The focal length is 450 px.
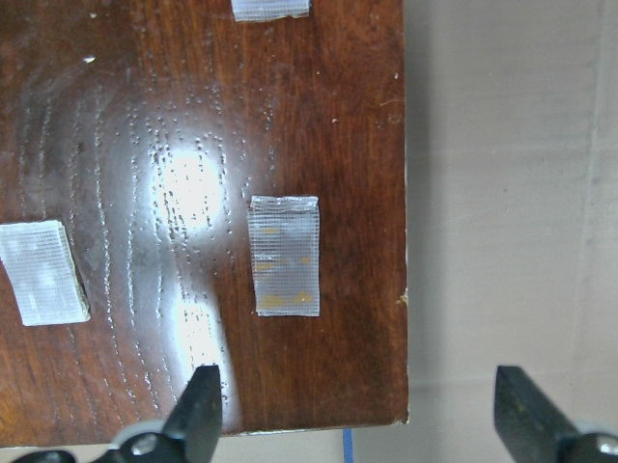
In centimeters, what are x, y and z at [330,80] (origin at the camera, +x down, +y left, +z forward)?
(-5.9, -0.7, 17.6)

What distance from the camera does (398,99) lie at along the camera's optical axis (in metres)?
0.179

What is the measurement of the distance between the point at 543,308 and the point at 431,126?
0.196 meters

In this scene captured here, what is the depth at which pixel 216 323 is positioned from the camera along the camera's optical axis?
20.7cm

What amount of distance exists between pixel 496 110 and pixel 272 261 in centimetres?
25.2

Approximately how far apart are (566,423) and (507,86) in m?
0.302

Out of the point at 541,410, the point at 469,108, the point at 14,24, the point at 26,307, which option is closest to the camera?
the point at 541,410

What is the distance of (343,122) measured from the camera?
18.1 centimetres

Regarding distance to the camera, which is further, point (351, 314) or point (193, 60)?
point (351, 314)

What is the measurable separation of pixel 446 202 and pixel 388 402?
204 millimetres

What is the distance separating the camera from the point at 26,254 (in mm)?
194

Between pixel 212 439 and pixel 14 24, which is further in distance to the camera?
pixel 14 24

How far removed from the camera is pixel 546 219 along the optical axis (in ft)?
1.245

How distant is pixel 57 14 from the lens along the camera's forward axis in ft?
0.553

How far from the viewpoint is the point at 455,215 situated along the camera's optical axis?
0.378 m

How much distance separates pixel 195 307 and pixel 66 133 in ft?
0.300

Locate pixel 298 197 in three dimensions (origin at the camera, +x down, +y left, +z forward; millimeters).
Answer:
(-14, 6, 190)

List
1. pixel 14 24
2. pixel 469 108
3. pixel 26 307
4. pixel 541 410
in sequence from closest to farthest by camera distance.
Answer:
pixel 541 410, pixel 14 24, pixel 26 307, pixel 469 108

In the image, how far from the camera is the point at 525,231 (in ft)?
1.255

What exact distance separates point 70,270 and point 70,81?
0.262ft

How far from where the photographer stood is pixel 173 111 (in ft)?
0.588

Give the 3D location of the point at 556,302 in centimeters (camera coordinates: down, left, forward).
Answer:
(6.5, -21.9, 40.2)

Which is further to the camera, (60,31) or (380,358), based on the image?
(380,358)
